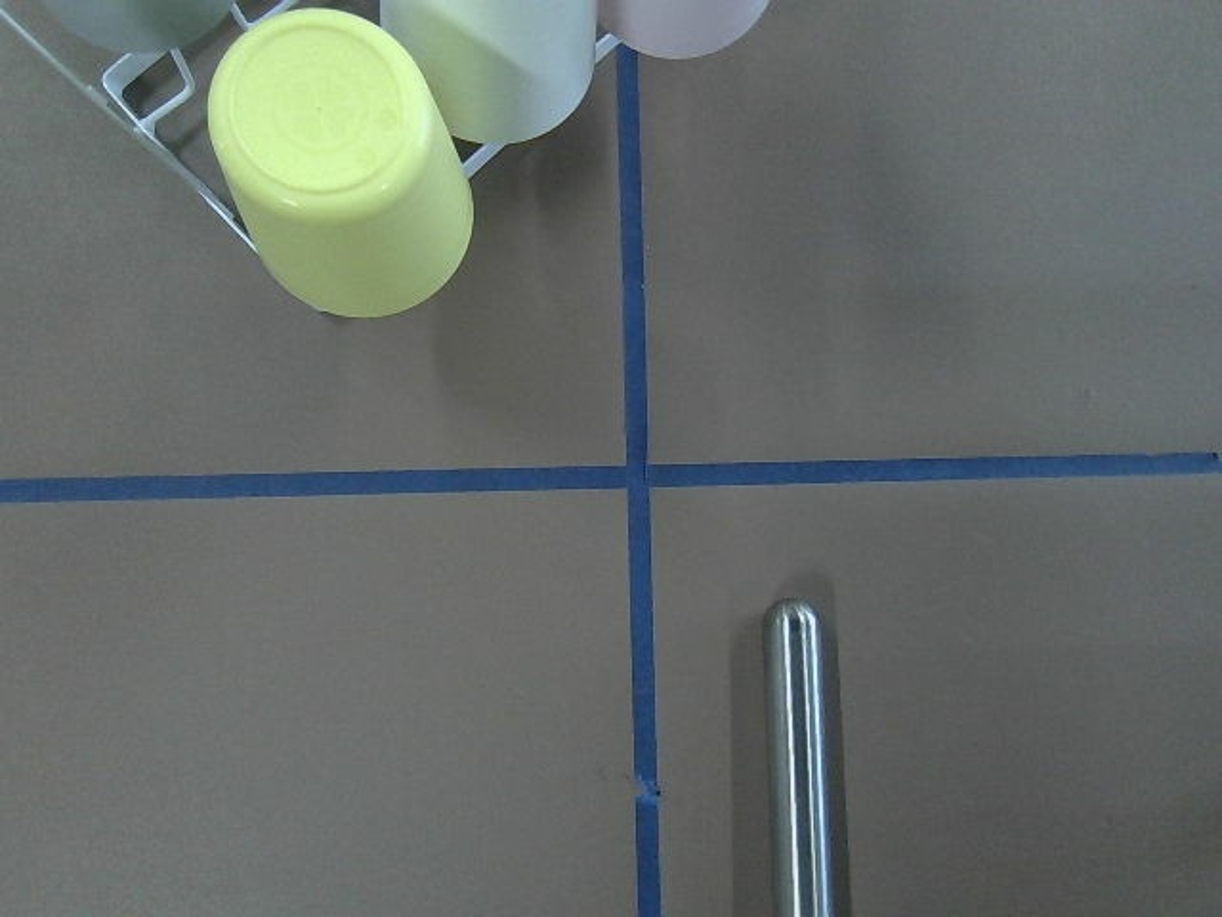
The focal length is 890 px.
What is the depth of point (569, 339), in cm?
38.8
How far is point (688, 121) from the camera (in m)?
0.395
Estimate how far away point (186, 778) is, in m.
0.372
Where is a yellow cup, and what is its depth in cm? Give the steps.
Position in the image: (340, 167)
Endpoints: (238, 203), (442, 122)
Apparent size = √((442 - 238)² + (203 - 122)²) = 219 px
True size ≈ 5.8 cm
Depth = focal length × true size / apparent size = 890 × 5.8 / 219 = 23.6 cm
